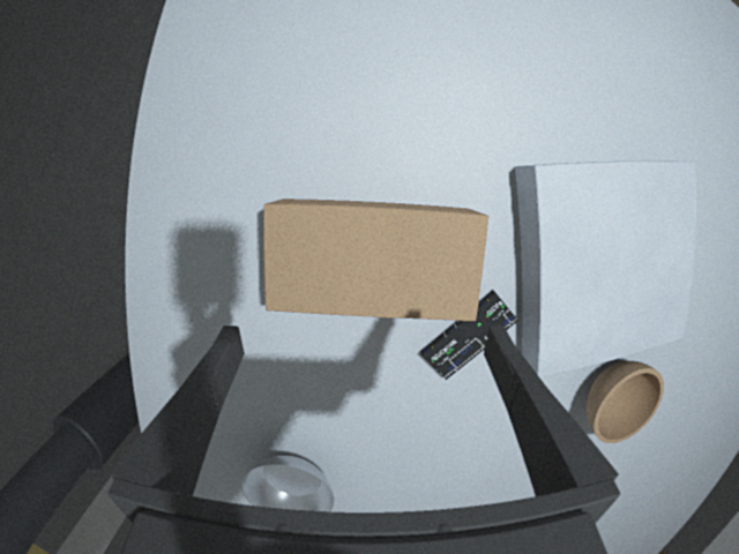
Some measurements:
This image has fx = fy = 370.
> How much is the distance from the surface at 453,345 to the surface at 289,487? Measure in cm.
23.5 cm
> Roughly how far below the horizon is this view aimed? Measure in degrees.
74°
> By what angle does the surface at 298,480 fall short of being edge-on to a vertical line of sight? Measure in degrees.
90°
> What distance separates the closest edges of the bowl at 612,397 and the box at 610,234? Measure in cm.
1.4 cm
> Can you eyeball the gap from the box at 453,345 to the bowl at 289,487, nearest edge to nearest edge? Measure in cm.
14.8 cm
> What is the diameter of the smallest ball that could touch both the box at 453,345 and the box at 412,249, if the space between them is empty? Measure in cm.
1.4 cm
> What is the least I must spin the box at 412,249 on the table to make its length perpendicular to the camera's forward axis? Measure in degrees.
3°
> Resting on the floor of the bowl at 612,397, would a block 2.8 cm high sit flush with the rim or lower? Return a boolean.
true
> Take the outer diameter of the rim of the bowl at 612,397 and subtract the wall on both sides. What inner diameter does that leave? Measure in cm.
7.7 cm
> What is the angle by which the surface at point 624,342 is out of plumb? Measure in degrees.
90°
